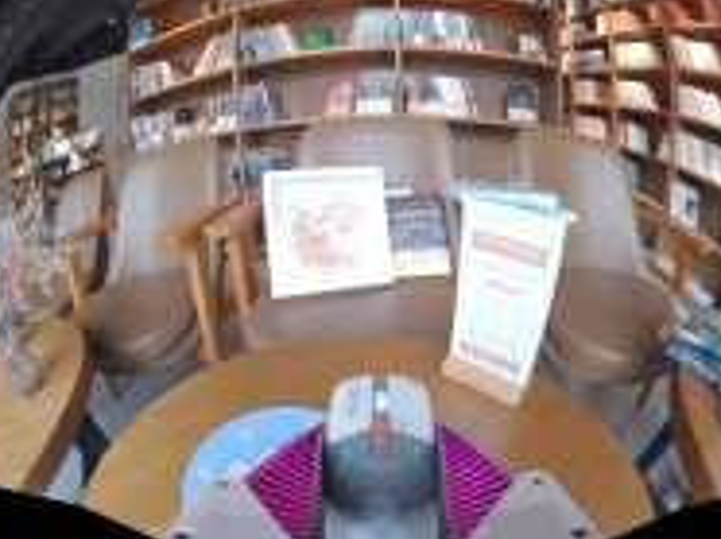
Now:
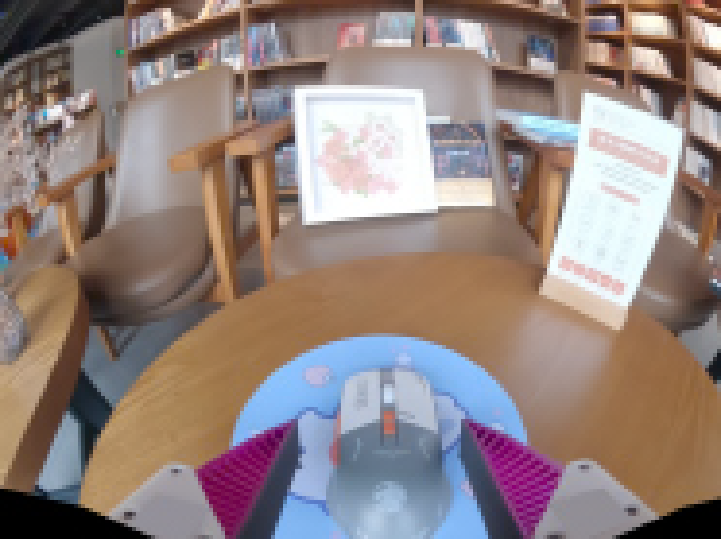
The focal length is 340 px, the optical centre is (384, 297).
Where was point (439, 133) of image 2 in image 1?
[399, 206]
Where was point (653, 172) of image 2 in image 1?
[534, 266]
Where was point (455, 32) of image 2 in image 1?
[435, 89]
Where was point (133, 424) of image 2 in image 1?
[124, 456]
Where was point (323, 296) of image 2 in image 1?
[263, 373]
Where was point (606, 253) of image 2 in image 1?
[498, 339]
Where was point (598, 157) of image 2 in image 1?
[481, 255]
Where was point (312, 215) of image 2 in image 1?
[279, 289]
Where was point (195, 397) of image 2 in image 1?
[166, 442]
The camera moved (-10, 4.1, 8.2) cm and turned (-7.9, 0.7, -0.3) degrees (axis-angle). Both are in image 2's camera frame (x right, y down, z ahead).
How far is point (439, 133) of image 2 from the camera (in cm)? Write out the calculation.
Match in image 1: (399, 206)
Lens distortion: too large to triangulate
Depth by eye ≈ 73.4 cm
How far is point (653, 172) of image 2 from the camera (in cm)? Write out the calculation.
Match in image 1: (534, 266)
Lens distortion: too large to triangulate
Depth by eye ≈ 21.2 cm
